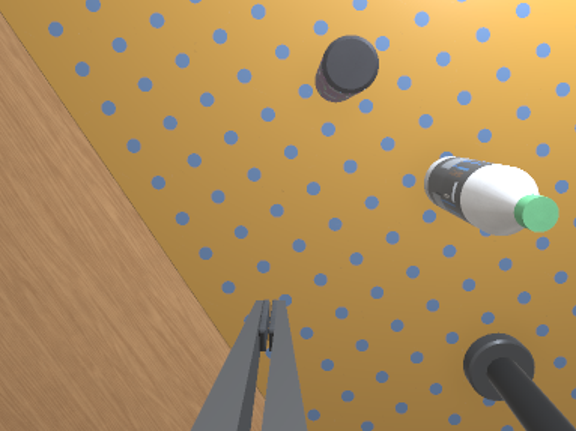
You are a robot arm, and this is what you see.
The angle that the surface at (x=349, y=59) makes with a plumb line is 90 degrees.
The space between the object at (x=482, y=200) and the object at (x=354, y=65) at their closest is 0.137 m.
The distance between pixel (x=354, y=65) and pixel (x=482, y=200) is 0.173 m.
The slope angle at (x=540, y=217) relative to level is 0 degrees.
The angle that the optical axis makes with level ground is 77 degrees.
